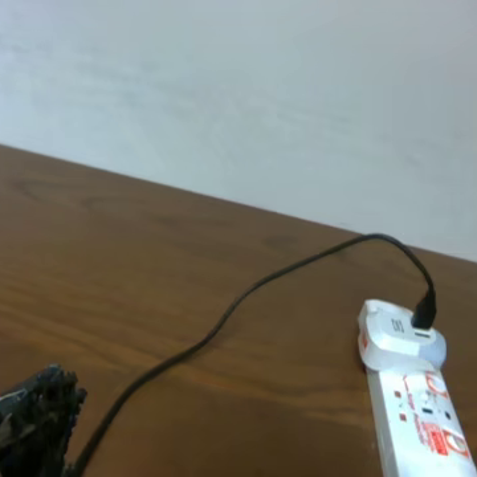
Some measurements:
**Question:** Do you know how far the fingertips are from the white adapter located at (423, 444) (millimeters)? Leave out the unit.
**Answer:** 261

